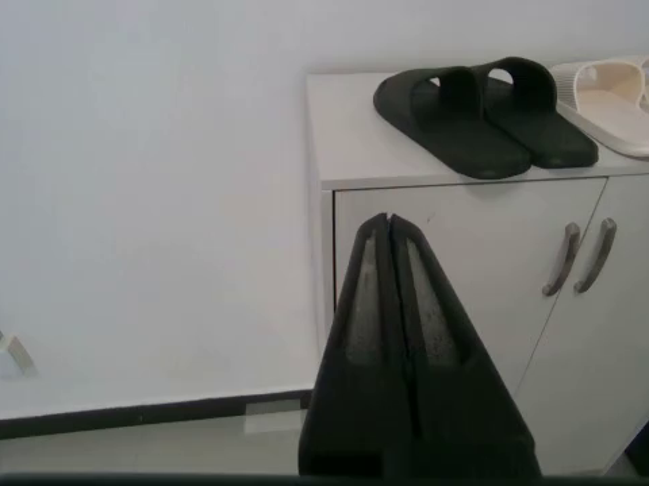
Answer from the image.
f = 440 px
- Distance (the surface at (x=560, y=232), the black slippers near (x=483, y=115)): 116 millimetres
- Distance (the surface at (x=217, y=286), the surface at (x=116, y=304)): 151 millimetres
- Distance (the surface at (x=567, y=51), the surface at (x=122, y=165)): 563 millimetres
- Distance (the surface at (x=280, y=282), the surface at (x=102, y=330)): 291 millimetres
